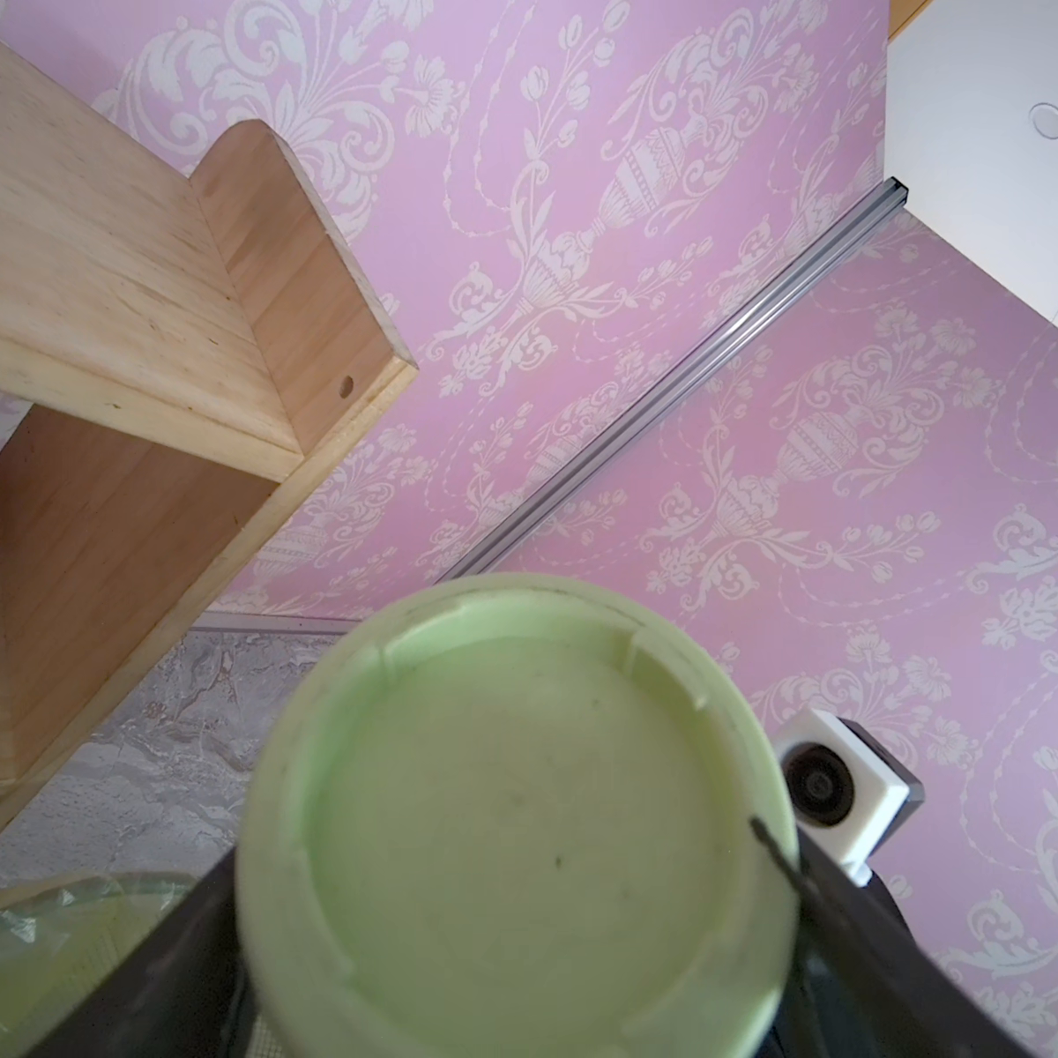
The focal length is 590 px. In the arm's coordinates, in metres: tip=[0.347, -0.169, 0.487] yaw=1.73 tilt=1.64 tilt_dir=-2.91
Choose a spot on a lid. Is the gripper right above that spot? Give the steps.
Lid: pixel (508, 883)
Going straight down, the gripper lands at: (523, 855)
Offset right in the image ≈ -0.012 m
Offset up in the image ≈ -0.015 m
Image right, in the arm's axes = (cos(yaw), sin(yaw)) = (cos(1.73), sin(1.73)) = (-0.159, 0.987)
Image up, in the arm's axes = (-sin(yaw), cos(yaw)) = (-0.987, -0.159)
Move = offset right * image right + offset up * image up = -0.012 * (-0.159, 0.987) + (-0.015) * (-0.987, -0.159) = (0.017, -0.009) m
Target = tip + move = (0.347, -0.169) + (0.017, -0.009) = (0.364, -0.178) m
Distance to move = sqrt(0.017^2 + (-0.009)^2) = 0.019 m
Lined up (within 0.02 m)? 0.019 < 0.02, so yes
